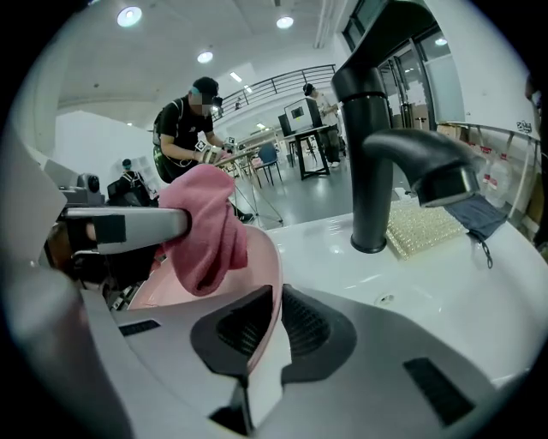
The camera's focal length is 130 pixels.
faucet (x, y) - (377, 153)
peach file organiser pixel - not in the image
cloth in frame - yes
range the spot at pixel (341, 229) to the spot at pixel (288, 288) - 12.0cm
